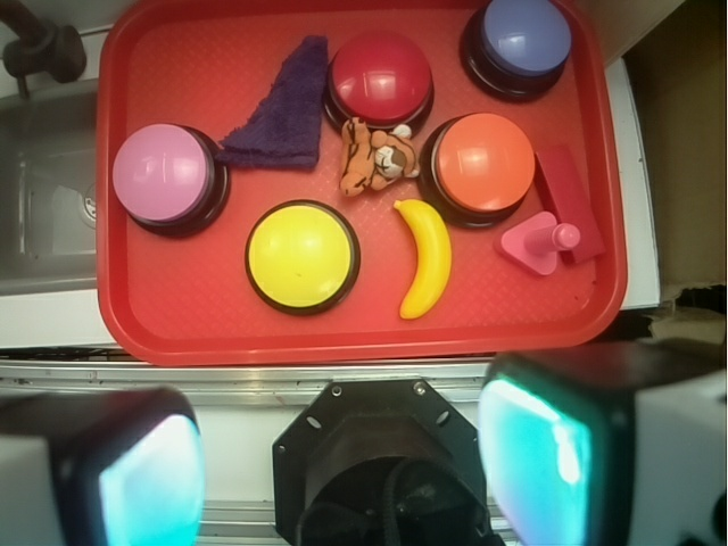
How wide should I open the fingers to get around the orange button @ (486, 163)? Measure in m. 0.076
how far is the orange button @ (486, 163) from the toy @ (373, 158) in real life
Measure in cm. 7.9
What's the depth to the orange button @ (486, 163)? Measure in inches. 10.2
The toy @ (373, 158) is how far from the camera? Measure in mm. 266
